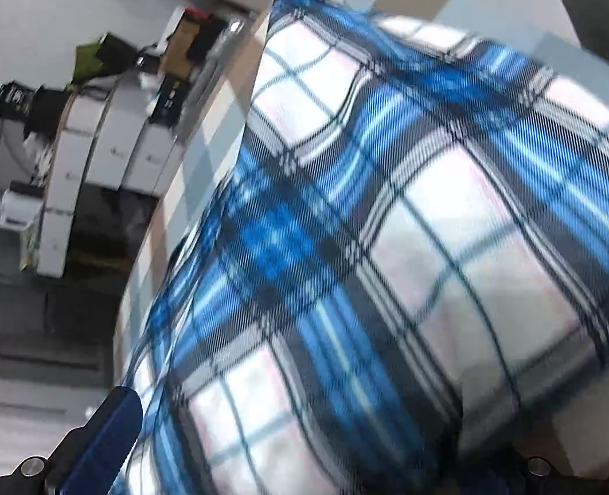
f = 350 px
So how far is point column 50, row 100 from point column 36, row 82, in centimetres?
roughly 38.1cm
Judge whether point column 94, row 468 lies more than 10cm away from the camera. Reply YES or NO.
NO
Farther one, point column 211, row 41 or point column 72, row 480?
point column 211, row 41
